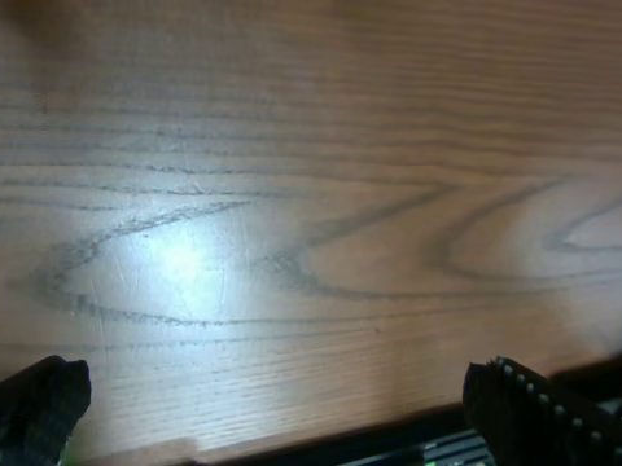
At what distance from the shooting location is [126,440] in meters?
0.241

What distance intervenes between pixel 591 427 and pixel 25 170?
18.2 cm

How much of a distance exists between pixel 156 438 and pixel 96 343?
0.086 meters

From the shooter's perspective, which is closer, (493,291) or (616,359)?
(493,291)

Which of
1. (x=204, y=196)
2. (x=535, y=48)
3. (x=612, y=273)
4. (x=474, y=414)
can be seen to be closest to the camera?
(x=474, y=414)

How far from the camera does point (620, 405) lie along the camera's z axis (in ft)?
1.312

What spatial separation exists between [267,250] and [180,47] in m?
0.101

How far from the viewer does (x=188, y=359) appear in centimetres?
22.7

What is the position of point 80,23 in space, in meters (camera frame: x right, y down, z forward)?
(-0.078, -0.071, 0.137)

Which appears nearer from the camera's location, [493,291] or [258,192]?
[258,192]

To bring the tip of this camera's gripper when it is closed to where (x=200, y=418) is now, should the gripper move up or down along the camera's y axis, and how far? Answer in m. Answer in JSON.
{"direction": "down", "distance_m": 0.081}

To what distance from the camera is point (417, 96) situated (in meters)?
0.198

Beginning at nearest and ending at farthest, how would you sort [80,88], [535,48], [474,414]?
[474,414], [80,88], [535,48]

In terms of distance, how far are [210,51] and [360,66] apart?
6.4cm

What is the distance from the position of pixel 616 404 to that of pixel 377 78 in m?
0.395

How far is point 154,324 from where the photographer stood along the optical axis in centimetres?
20.8

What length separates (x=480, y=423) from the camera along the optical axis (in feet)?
0.300

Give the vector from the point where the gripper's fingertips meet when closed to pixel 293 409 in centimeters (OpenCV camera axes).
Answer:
(-0.4, 8.5, 18.6)

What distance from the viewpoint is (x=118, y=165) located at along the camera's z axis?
0.164 meters

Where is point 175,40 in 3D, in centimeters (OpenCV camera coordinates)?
(-5.0, -7.0, 15.0)

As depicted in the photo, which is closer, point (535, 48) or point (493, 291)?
point (535, 48)

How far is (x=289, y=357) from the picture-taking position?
25.5 cm

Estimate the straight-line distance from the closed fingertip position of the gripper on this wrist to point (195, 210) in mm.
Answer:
110

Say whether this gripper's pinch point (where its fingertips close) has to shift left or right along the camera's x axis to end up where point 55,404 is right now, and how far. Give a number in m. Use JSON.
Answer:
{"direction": "left", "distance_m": 0.040}

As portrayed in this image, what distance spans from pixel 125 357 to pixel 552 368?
35.3 cm

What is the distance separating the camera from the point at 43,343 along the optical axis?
190 millimetres

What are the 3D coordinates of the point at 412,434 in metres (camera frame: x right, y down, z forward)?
(0.078, 0.156, 0.331)
